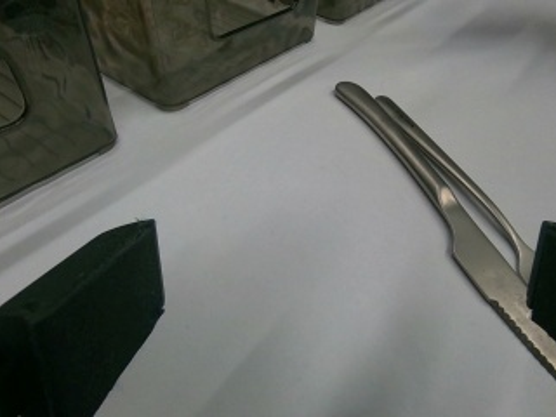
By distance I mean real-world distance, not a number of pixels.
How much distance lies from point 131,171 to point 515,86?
0.278 metres

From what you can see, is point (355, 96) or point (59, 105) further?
point (355, 96)

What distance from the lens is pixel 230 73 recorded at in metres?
0.242

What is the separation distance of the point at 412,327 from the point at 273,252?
0.207 feet

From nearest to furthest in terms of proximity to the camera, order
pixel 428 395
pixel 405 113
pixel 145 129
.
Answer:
pixel 428 395 < pixel 145 129 < pixel 405 113

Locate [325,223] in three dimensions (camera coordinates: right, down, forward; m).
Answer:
(0.022, 0.007, 0.174)

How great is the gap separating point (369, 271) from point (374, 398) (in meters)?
0.050

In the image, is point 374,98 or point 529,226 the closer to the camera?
point 529,226

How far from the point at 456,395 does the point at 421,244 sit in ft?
0.214

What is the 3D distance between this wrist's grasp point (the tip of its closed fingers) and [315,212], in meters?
0.065

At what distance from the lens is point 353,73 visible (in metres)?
0.269

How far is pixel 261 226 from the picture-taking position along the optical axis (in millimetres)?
170

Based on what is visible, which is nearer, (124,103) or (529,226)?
(529,226)

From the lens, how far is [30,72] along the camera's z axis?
151 mm

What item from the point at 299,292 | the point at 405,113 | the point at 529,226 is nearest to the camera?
the point at 299,292

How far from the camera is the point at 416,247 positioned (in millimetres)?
166

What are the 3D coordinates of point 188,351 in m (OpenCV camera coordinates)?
(-0.030, 0.049, 0.132)

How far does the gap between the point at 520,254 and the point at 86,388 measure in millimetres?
174

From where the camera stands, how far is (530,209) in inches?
7.35

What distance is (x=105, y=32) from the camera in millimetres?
211

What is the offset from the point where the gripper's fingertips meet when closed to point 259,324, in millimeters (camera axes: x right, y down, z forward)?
(-26, 35, 28)

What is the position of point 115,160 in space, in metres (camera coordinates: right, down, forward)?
(-0.079, -0.024, 0.193)

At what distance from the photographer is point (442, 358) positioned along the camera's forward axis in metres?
0.133

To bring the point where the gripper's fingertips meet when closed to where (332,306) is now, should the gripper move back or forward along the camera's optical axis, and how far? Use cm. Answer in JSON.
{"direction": "forward", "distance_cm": 3.3}

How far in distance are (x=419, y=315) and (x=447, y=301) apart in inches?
0.58

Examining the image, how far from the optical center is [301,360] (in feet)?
0.430

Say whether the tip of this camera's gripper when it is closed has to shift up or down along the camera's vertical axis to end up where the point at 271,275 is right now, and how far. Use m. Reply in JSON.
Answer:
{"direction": "down", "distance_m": 0.020}
